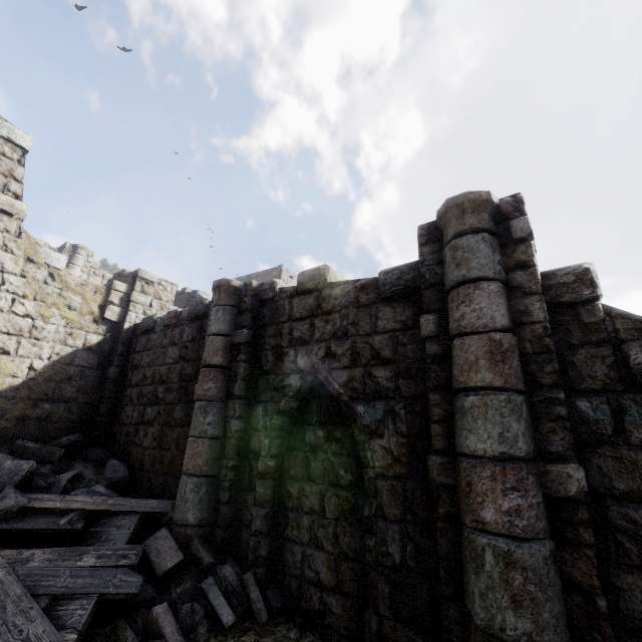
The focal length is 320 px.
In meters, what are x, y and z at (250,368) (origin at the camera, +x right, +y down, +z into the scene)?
(-1.32, 0.89, 6.01)

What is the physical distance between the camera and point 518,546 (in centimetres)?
269

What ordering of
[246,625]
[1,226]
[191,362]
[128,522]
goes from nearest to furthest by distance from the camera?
[246,625] < [128,522] < [191,362] < [1,226]

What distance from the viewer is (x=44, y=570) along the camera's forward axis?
4.04 metres

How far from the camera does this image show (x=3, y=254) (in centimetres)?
769

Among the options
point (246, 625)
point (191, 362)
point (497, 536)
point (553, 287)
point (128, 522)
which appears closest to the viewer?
point (497, 536)

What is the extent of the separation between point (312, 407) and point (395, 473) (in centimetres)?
177

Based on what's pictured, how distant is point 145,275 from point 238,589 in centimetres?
875

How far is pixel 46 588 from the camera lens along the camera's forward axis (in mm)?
3818

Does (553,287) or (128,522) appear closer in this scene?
(553,287)

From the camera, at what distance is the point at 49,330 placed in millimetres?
8180

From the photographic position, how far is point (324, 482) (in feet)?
15.7

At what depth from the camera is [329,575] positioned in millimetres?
4348

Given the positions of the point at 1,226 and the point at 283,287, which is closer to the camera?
the point at 283,287

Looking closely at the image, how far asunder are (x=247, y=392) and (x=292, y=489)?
70.8 inches

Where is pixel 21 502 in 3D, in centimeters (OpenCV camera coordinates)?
(-466, 282, 500)

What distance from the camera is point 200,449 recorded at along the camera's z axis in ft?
17.8

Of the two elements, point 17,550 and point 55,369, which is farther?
point 55,369

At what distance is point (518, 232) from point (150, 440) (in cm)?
800

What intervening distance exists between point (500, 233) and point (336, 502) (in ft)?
13.8

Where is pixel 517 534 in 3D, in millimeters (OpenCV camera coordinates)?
(1656, 1800, 2711)

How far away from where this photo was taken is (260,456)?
526cm

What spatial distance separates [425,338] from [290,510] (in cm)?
340
